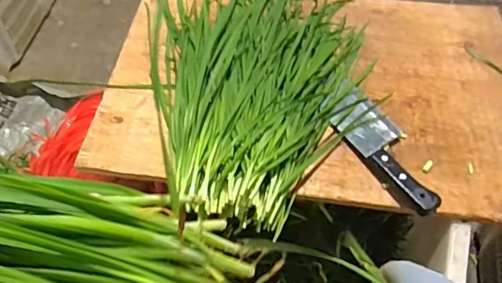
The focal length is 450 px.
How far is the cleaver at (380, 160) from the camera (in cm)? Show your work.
Opposite edges: (339, 103), (440, 204)
True size ≈ 18.5 cm
Size in pixels = √((440 − 339)² + (204 − 103)²) = 143 px
Depth = focal length × true size ÷ size in pixels = 450 × 18.5 ÷ 143 = 58.2 cm
